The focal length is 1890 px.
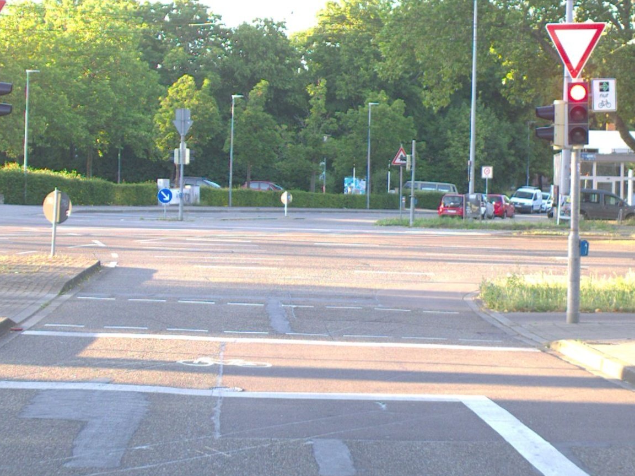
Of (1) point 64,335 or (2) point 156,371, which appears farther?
(1) point 64,335

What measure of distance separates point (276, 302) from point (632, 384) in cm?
1035

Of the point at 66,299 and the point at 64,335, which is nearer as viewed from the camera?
the point at 64,335

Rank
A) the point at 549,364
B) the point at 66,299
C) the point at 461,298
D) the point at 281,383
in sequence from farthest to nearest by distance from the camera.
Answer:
the point at 461,298 → the point at 66,299 → the point at 549,364 → the point at 281,383

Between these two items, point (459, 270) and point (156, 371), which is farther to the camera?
point (459, 270)

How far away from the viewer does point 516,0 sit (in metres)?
74.2

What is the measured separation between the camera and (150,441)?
11992 mm

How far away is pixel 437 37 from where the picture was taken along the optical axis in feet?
260

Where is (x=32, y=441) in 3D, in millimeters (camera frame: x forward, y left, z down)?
(11810, 1784, 1265)

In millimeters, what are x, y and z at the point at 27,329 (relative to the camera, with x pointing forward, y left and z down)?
(20618, 3169, 995)

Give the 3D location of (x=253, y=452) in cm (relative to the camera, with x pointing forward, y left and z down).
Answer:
(1164, 39, 132)

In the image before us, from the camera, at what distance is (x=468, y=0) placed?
76169mm

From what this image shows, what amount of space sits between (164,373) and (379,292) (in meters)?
14.0

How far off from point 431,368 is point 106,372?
328 centimetres

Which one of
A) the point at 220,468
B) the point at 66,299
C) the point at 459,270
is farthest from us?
the point at 459,270

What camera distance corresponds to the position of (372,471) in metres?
11.0

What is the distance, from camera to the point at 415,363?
18.4 m

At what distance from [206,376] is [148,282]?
13914 millimetres

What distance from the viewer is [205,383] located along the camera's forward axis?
15859 millimetres

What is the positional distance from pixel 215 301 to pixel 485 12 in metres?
52.0

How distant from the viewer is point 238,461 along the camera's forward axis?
37.0 ft

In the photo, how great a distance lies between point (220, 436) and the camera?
12.4 meters

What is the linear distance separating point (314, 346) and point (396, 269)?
1669 cm
